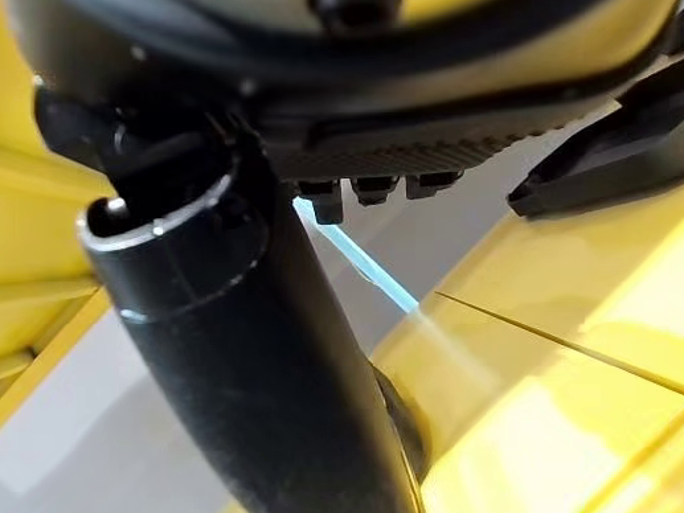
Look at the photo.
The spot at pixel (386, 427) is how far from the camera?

0.085 meters.

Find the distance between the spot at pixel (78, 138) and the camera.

0.059 meters.

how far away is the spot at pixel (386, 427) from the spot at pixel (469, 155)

0.058 meters.

